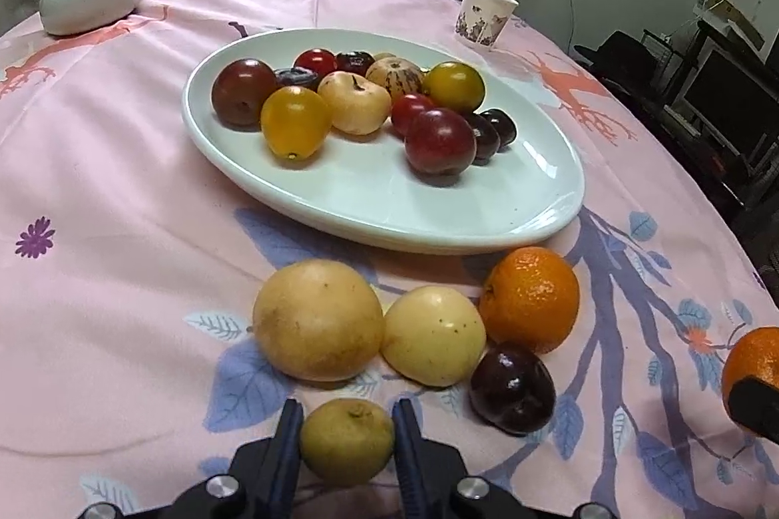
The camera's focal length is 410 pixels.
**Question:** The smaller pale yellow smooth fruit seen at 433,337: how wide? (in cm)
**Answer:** 3.8 centimeters

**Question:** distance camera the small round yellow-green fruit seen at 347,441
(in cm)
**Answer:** 10.3 centimeters

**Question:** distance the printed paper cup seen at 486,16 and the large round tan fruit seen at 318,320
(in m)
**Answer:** 0.478 meters

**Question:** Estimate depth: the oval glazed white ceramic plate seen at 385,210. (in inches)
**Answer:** 7.9 inches

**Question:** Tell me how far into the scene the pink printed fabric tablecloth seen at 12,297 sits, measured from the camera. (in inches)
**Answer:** 5.6 inches

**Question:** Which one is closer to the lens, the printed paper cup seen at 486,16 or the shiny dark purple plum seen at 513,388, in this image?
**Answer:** the shiny dark purple plum

